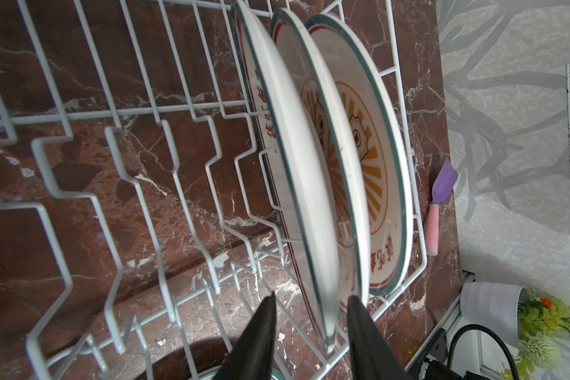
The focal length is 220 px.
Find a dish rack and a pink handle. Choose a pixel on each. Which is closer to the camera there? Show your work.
Dish rack: at (87, 346), depth ≈ 16.8 cm
Pink handle: at (431, 232), depth ≈ 44.9 cm
Comparison: 16.8 < 44.9
Answer: dish rack
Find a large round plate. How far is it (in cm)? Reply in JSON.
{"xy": [296, 168], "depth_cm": 6.5}
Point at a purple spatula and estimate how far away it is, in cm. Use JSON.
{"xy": [447, 177], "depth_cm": 49.2}
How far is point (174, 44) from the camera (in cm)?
20.1
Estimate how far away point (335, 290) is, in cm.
7.6
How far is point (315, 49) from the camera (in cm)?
8.3
